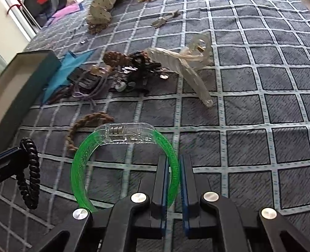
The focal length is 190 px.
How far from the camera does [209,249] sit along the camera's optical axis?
0.12 m

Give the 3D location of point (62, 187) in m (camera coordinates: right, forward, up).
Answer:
(-0.100, 0.181, -0.067)

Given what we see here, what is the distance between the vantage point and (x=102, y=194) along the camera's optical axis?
6.50 inches

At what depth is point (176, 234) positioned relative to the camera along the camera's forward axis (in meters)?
0.13

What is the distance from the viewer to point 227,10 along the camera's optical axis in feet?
0.84

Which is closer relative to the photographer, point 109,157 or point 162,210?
point 162,210

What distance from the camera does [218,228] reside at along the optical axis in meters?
0.06

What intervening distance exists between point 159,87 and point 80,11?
18.02 inches

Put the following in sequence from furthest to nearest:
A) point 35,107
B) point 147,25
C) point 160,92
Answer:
point 147,25 → point 35,107 → point 160,92

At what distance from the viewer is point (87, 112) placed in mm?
224

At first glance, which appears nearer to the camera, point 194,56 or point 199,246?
point 199,246

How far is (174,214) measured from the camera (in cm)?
14.0

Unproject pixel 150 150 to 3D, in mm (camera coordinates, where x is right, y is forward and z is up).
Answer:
(-4, 174, -22)

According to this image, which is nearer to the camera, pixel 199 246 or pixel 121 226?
pixel 121 226

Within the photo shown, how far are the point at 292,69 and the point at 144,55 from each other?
0.576 ft

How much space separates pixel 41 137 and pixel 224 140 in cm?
23.2

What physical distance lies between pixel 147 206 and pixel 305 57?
0.808ft

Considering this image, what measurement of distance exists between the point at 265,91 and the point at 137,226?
0.17m

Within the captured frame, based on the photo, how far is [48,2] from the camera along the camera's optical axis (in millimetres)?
1340

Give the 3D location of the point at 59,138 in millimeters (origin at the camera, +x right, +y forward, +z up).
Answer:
(-121, 216, -17)

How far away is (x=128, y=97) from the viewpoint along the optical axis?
0.21 meters

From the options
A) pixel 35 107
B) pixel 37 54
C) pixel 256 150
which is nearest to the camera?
pixel 256 150

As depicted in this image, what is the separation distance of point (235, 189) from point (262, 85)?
11.2cm
